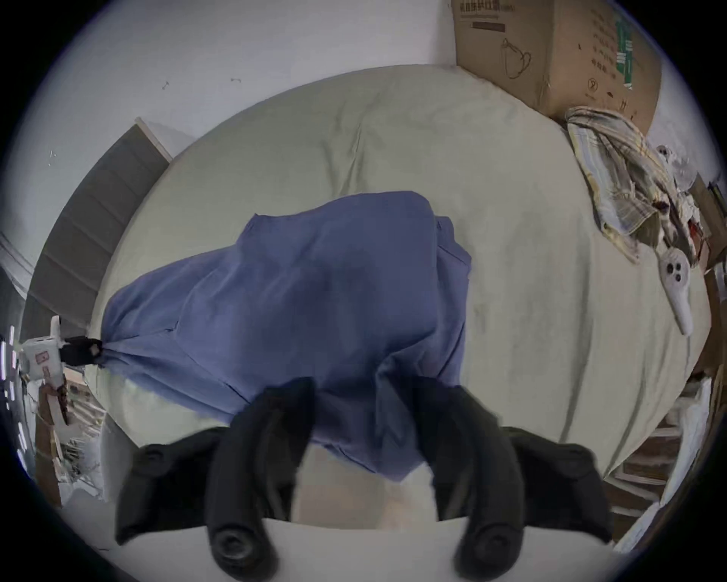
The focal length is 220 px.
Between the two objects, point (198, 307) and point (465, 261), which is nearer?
point (465, 261)

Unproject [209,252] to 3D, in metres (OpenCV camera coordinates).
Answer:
(-0.213, -0.053, 0.246)

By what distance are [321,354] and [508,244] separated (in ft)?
0.617

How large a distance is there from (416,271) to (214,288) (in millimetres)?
241

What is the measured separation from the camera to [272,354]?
0.627 ft

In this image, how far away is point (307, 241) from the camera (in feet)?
0.752

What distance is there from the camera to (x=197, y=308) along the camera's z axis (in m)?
0.223

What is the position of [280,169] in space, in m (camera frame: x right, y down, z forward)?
(-0.119, -0.175, 0.263)

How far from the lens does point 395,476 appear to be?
11.7 cm

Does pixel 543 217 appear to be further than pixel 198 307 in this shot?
No

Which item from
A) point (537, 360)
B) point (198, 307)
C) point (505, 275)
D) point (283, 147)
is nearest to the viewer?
point (537, 360)

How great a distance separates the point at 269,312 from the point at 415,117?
354mm

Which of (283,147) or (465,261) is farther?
(283,147)

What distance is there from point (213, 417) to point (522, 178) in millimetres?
441

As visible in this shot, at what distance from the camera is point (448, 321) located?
0.165 metres

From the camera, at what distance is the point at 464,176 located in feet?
0.631

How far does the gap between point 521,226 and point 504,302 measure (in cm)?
8.2

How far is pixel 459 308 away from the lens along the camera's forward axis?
16.0 cm

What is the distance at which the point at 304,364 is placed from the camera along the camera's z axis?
7.15 inches

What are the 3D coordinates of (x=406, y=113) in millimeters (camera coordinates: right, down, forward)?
(71, -296, 274)

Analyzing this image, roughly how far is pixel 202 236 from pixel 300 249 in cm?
16.4

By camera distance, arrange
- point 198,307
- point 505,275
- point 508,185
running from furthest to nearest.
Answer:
point 198,307
point 508,185
point 505,275

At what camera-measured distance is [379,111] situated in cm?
29.1
